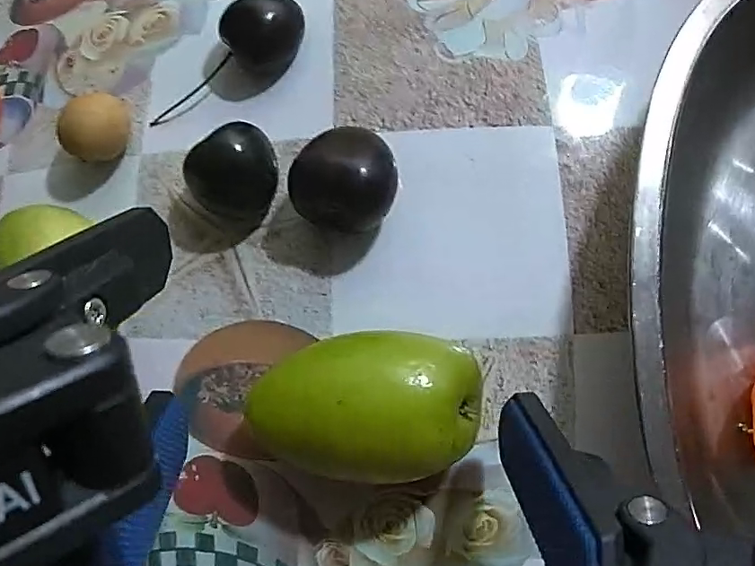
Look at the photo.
Which way, left or right in the camera's view, would the small brown round fruit at pixel <94, 126> move if kicked on the side turned toward the green fruit at pixel <373, 404>?

left

With y measured upward from the image's bottom edge, is the y of the green fruit at pixel <373, 404> greater than the y of the small brown round fruit at pixel <94, 126>?

no

Which side border of the image, right or left, has more space between it and the small brown round fruit at pixel <94, 126>?

right

Scanning this photo from bottom to top, which of the green fruit at pixel <373, 404> or the small brown round fruit at pixel <94, 126> do you reach last?

the small brown round fruit

